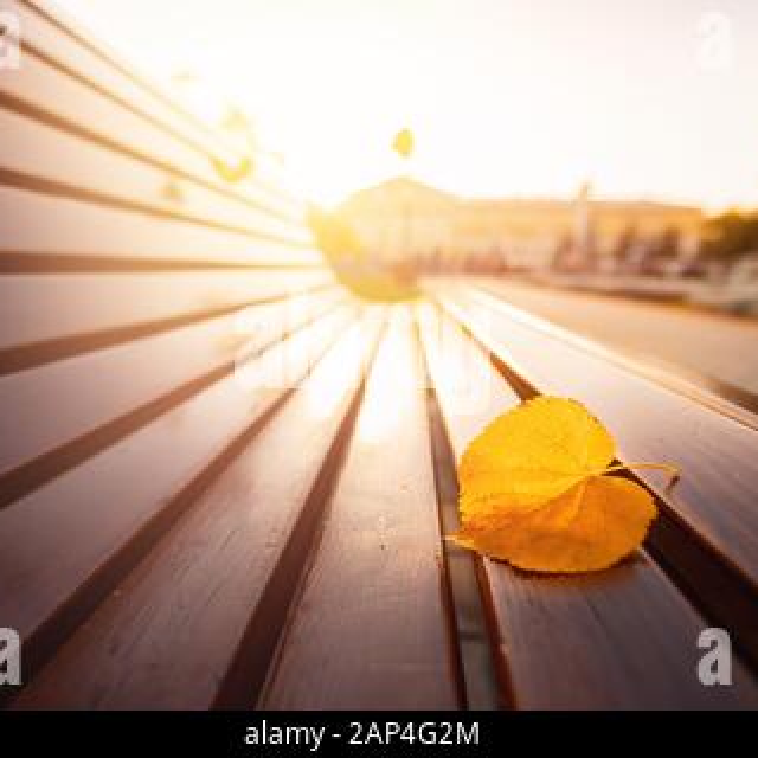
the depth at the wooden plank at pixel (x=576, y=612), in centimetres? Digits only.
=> 34.3
